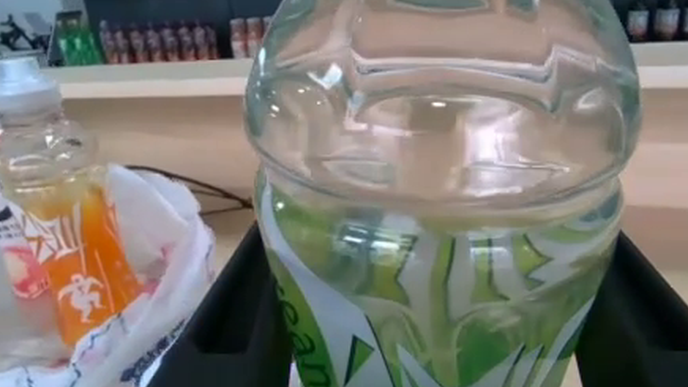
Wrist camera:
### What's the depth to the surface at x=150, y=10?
2.21 meters.

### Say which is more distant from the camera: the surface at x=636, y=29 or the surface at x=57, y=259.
The surface at x=636, y=29.

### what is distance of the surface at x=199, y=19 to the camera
2.25 meters.

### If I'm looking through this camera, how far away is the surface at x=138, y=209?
0.50 meters.

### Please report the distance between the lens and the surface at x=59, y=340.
0.46 meters.

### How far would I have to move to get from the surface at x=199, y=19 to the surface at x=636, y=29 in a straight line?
1.68 meters.

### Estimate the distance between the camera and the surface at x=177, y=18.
2.23 meters.

